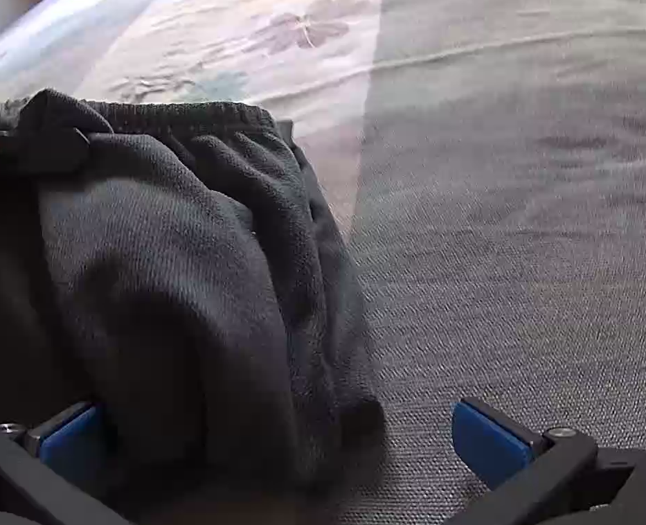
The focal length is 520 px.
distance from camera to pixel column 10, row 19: 74.6 inches.
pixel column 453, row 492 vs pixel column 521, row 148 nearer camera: Pixel column 453, row 492.
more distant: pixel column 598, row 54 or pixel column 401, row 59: Pixel column 401, row 59.
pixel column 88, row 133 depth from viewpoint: 5.4 inches.
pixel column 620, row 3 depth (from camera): 11.4 inches.
